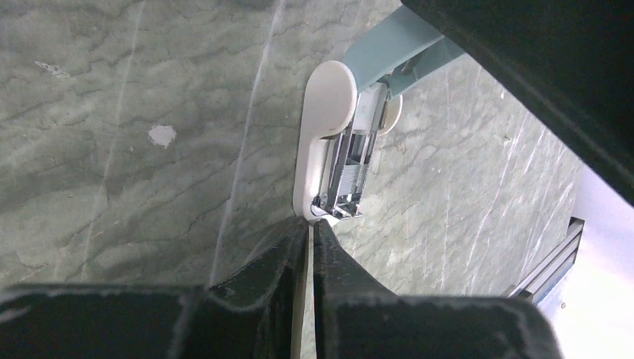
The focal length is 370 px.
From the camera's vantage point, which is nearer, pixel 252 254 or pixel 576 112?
pixel 576 112

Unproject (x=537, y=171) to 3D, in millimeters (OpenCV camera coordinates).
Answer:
(203, -7, 330)

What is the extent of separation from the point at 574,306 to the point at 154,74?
0.671m

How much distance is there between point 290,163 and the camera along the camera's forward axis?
143 millimetres

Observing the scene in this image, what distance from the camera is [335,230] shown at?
0.170 metres

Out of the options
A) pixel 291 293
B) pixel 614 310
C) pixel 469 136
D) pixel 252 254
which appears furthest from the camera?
pixel 614 310

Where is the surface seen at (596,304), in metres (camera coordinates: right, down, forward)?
(0.415, 0.185, 0.526)

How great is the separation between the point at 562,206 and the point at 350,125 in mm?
410

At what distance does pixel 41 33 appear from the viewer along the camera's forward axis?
3.37 inches

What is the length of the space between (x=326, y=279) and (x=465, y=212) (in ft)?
0.652

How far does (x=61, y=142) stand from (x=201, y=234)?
5.0cm

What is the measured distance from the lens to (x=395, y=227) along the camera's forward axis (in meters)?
0.202

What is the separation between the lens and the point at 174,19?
103 millimetres

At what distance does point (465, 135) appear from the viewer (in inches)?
8.88

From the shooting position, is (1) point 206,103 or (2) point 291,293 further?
(1) point 206,103

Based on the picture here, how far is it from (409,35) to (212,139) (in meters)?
0.068

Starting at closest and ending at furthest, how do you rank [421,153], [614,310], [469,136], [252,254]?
[252,254], [421,153], [469,136], [614,310]

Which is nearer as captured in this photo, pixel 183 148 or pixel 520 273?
pixel 183 148

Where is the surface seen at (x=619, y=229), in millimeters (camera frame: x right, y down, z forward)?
(410, 68, 480)

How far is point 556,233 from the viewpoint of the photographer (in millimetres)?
433

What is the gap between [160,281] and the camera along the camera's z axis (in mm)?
121

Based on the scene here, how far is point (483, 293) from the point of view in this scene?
32.3 centimetres

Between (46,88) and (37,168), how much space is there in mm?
20
